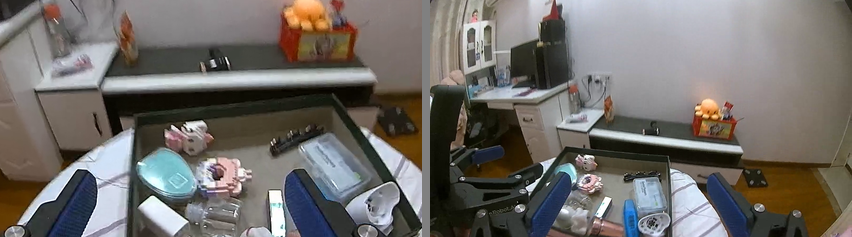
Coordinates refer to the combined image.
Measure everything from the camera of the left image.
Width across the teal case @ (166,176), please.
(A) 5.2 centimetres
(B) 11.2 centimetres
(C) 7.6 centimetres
A
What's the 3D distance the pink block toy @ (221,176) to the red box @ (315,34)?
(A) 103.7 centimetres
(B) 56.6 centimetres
A
